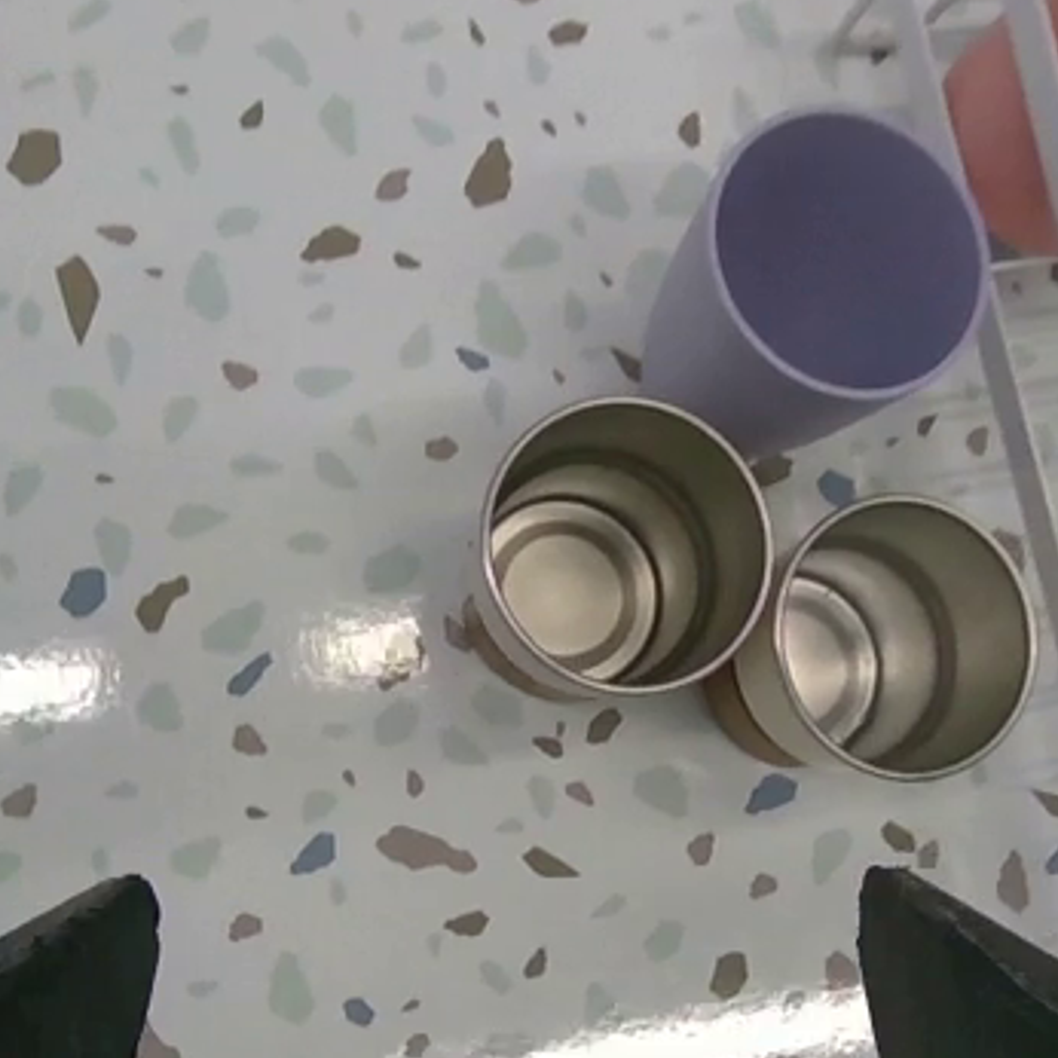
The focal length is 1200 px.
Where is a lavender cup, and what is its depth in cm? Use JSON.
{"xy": [824, 279], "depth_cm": 35.5}
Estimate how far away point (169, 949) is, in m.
0.349
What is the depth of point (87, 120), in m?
0.364
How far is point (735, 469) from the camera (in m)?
0.314
